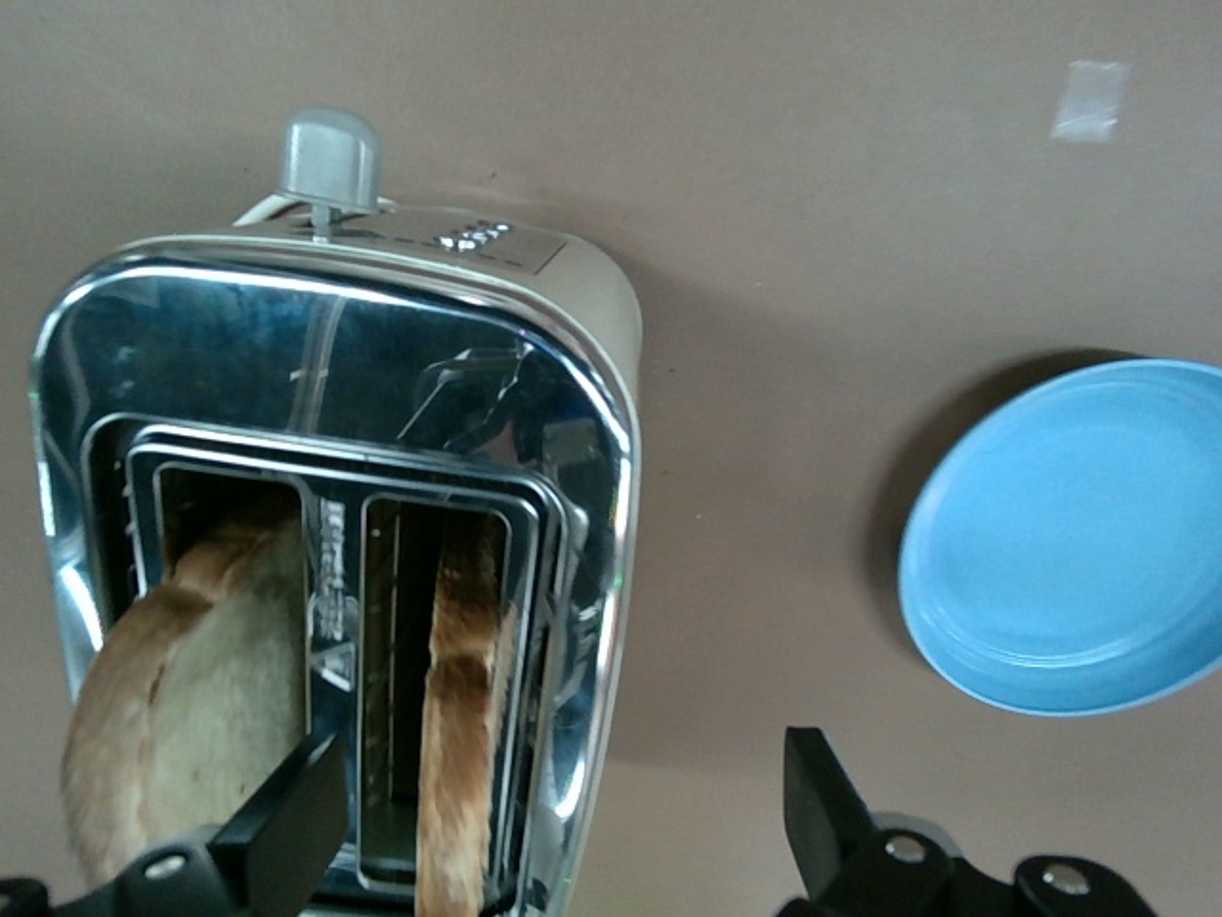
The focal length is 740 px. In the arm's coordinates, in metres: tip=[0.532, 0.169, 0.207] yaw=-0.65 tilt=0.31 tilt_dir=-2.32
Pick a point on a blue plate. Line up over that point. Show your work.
Blue plate: at (1077, 537)
Going straight down, the gripper lands at: (582, 645)
Offset right in the image ≈ 0.242 m
Offset up in the image ≈ -0.064 m, ignoring height (the point only appears above the landing spot because of the viewpoint)
Image right, in the arm's axes = (cos(yaw), sin(yaw)) = (cos(-0.65), sin(-0.65)) = (0.796, -0.605)
Image up, in the arm's axes = (-sin(yaw), cos(yaw)) = (0.605, 0.796)
Move = offset right × image right + offset up × image up = 0.242 × (0.796, -0.605) + (-0.064) × (0.605, 0.796) = (0.154, -0.197) m
New position = tip + move = (0.532, 0.169) + (0.154, -0.197) = (0.686, -0.028) m
Distance to move = √(0.154² + (-0.197)²) = 0.250 m
Already lined up (within 0.02 m)? 0.250 ≥ 0.02, so no
